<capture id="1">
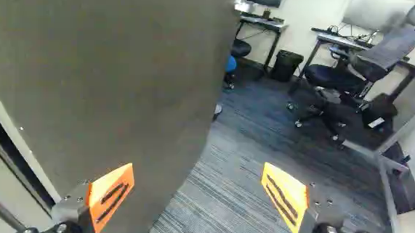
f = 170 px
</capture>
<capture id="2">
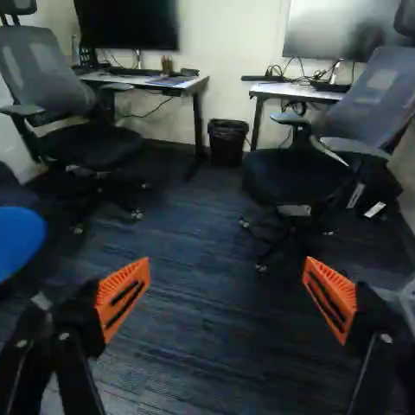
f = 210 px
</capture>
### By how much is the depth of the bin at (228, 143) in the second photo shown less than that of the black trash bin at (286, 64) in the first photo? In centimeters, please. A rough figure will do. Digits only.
68

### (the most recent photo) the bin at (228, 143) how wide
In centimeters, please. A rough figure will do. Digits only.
32

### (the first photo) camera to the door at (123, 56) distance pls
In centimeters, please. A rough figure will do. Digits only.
29

